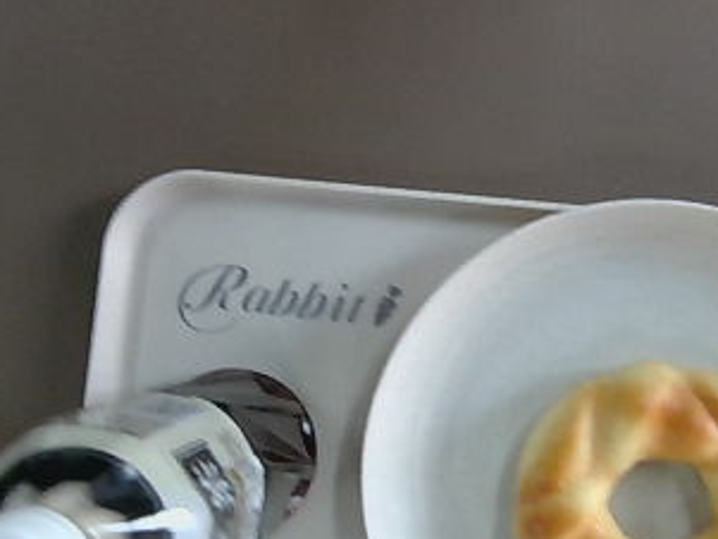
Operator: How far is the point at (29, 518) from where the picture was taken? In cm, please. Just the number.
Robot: 23.9
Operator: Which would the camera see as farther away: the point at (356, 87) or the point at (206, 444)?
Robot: point at (356, 87)
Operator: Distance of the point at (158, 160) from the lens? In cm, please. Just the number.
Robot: 44.2
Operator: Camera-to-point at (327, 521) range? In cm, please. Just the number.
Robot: 43.0
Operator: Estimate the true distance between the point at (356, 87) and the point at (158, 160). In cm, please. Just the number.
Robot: 8.5
